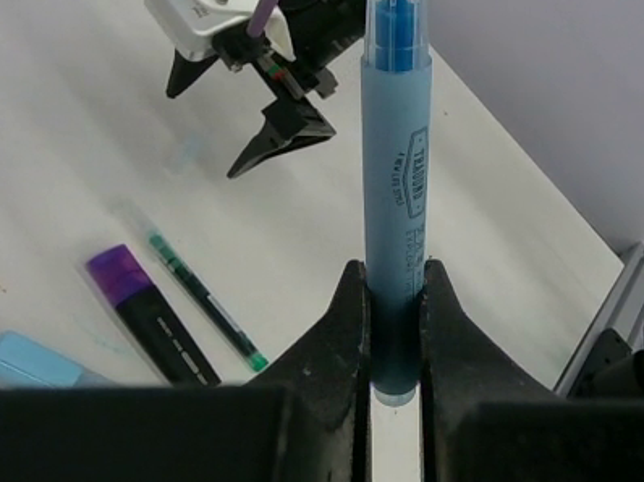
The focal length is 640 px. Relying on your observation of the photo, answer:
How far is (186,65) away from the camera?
43.4cm

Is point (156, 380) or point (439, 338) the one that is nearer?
point (439, 338)

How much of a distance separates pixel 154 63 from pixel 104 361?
0.25 meters

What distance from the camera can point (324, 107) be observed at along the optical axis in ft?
1.98

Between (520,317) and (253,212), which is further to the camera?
(520,317)

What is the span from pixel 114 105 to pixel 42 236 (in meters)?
0.12

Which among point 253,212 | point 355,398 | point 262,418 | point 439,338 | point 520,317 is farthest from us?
point 520,317

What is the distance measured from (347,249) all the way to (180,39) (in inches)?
10.20

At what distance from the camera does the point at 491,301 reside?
57.5cm

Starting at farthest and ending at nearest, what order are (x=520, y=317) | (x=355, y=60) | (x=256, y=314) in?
(x=355, y=60) > (x=520, y=317) > (x=256, y=314)

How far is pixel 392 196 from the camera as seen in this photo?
105 mm

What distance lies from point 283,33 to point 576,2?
527 mm

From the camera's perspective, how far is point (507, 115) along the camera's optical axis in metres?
0.82

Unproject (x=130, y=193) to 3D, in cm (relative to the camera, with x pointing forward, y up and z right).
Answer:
(44.6, 3.3, -12.8)

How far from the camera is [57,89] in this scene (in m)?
0.46

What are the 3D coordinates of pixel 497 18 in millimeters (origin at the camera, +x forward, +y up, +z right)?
(781, 287, 226)

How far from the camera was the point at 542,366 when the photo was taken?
0.56 meters

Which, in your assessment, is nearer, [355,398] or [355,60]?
[355,398]

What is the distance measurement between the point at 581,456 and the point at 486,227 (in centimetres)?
62.2

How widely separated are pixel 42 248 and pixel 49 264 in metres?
0.01

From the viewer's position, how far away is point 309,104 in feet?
1.22

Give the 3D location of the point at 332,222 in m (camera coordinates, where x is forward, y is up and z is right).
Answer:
(0.526, 0.016, 0.010)

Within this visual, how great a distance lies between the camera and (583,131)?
770 millimetres
